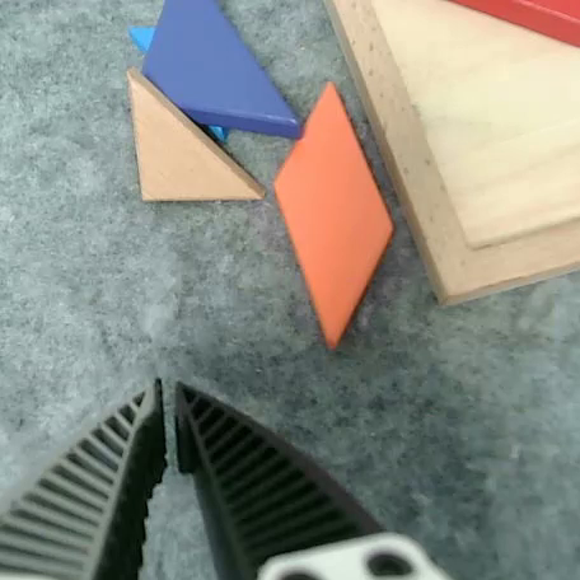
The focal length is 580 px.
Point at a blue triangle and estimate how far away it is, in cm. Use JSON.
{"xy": [211, 64], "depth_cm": 15.6}
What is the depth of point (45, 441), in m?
0.142
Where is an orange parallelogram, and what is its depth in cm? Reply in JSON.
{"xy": [332, 229], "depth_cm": 14.0}
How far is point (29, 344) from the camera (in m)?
0.149
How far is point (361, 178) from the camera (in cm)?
14.0
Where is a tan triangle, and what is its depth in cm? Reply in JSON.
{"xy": [179, 159], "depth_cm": 14.7}
